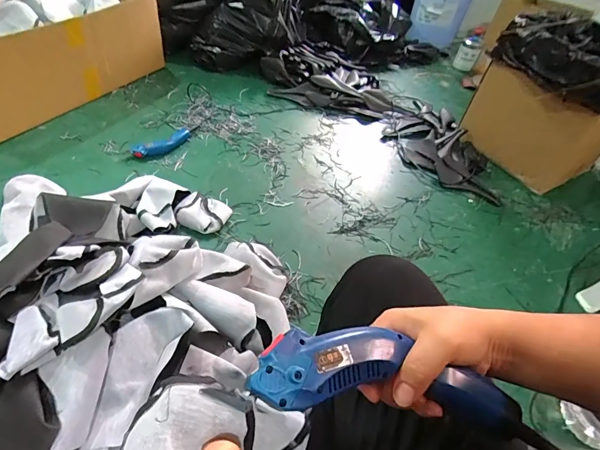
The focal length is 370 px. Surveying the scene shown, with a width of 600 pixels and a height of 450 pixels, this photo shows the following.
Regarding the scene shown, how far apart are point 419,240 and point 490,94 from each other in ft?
2.104

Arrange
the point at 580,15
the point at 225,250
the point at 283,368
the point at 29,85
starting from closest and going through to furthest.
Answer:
the point at 283,368 < the point at 225,250 < the point at 29,85 < the point at 580,15

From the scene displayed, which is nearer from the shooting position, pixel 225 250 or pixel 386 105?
pixel 225 250

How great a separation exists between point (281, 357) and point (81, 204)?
76.1 cm

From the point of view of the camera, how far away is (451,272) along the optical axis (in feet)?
3.478

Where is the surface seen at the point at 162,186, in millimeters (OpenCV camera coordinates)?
(-391, -109, 1017)

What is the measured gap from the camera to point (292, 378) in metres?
0.267

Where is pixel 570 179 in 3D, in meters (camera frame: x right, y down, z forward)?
(0.919, -0.161, 1.374)

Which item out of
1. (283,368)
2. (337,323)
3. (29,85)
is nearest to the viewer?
(283,368)

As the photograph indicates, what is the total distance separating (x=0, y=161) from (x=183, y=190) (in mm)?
598

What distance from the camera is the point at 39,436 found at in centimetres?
44.2

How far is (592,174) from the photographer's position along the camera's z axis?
1419mm

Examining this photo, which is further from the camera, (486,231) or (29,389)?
(486,231)

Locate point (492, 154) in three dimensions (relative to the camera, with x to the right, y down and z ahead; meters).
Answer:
(0.686, -0.260, 1.410)

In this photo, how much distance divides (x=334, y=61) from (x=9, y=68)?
125.4 centimetres

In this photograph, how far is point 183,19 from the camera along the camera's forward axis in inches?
58.40

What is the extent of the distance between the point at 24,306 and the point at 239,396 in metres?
0.524

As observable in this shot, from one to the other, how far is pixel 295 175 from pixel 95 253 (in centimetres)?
68.2

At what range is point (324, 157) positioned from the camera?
132.3 centimetres

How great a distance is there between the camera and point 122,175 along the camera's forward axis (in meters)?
1.117

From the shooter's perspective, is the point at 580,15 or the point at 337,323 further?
the point at 580,15

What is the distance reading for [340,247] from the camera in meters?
1.064

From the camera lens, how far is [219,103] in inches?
56.10
